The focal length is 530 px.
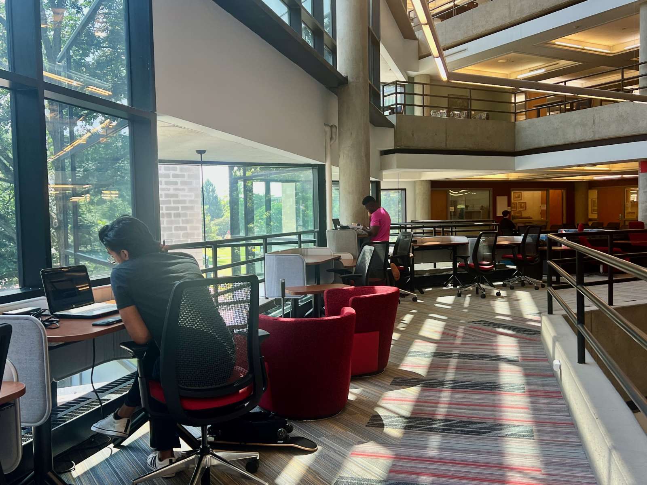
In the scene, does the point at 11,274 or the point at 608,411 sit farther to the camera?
the point at 11,274

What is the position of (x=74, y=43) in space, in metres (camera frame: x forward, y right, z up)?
(3.92, -1.84, 1.47)

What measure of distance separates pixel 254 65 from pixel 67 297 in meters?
4.13

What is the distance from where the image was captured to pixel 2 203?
3346 mm

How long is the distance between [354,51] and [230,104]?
4534mm

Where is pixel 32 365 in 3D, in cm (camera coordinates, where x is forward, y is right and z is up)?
(223, -122, -52)

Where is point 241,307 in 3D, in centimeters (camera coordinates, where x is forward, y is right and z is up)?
(255, -39, -31)

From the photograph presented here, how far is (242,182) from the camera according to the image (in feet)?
32.7

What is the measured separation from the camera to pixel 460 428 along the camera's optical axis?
3324mm

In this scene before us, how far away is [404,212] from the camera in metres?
19.5

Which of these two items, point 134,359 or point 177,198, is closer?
point 134,359

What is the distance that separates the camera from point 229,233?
966cm

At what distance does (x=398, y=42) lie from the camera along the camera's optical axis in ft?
51.3

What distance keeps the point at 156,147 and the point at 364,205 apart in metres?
4.18

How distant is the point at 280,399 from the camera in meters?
3.47

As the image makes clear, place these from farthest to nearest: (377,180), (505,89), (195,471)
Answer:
(505,89) → (377,180) → (195,471)

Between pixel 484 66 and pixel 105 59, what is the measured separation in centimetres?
1598

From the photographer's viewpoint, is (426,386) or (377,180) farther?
(377,180)

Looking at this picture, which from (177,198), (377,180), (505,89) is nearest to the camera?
(177,198)

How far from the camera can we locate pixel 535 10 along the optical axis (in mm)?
13477

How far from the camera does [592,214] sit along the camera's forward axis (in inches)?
902

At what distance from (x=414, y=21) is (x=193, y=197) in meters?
10.5

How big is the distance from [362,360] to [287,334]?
121 centimetres
